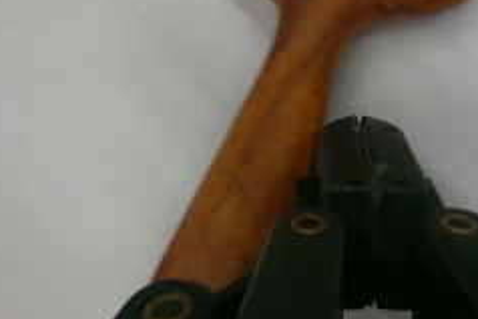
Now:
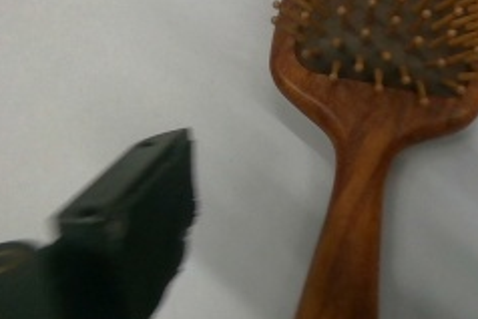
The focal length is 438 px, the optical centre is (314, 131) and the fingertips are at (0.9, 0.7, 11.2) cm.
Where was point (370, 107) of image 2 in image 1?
out of view
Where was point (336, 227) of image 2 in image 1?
[262, 96]
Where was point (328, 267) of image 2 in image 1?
[241, 145]
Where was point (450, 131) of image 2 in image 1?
[434, 9]
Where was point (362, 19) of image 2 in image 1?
out of view
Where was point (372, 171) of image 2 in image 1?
[322, 34]
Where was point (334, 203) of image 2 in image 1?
[266, 68]
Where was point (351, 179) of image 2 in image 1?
[293, 40]
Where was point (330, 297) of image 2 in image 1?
[237, 185]
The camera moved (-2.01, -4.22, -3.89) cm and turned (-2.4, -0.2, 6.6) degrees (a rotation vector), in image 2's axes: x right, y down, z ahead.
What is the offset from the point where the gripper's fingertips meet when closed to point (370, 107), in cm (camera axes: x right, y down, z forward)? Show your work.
Match in image 1: out of view, so can't triangulate
Depth: about 15.1 cm
Right of the camera = (x - centre x) * depth / focal length = (370 - 314) * 15.1 / 438 = 1.9 cm
Down from the camera = (y - centre y) * depth / focal length = (107 - 131) * 15.1 / 438 = -0.8 cm
From the fingertips = (right, down, depth) - fingertips = (1.9, -0.8, 15.1) - (0.9, 0.7, 11.2) = (1.0, -1.5, 3.9) cm
Between the fingers? no
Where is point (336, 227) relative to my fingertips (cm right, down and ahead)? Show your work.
Match in image 1: (262, 96)
Lens distortion: small
With the camera's turn undone = (262, 96) rotated by (2.4, 0.2, -6.6) degrees = (259, 84)
Disparity in y = 84 - 227 = -143 px
Pixels from centre = 84 - 131 = -47 px
Depth = (focal length * move down - pixels from centre * move ahead) / disparity = (438 * (-4.22) - (-47) * (-3.89)) / (-143) = (-1848.36 - 182.83) / (-143) = -2031.19 / (-143) = 14.2 cm
Right of the camera = (x - centre x) * depth / focal length = (336 - 314) * 14.2 / 438 = 0.7 cm
Down from the camera = (y - centre y) * depth / focal length = (227 - 131) * 14.2 / 438 = 3.1 cm
From the fingertips = (right, down, depth) - fingertips = (0.7, 3.1, 14.2) - (0.9, 0.7, 11.2) = (-0.2, 2.4, 3.0) cm
Between the fingers? no
